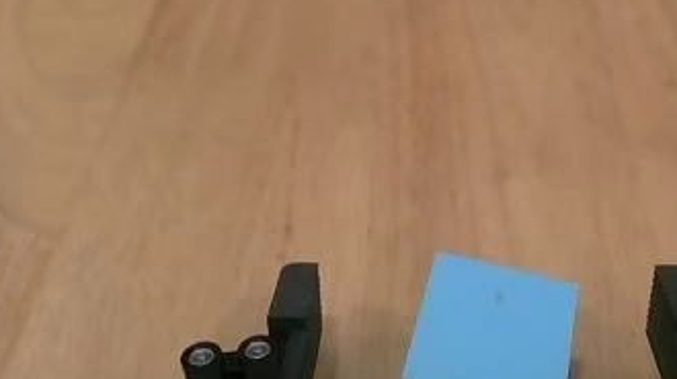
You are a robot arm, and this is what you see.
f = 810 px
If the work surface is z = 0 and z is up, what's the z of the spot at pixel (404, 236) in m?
0.000 m
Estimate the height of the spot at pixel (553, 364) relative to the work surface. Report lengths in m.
0.031 m
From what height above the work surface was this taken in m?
0.168 m
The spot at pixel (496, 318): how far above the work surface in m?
0.031 m
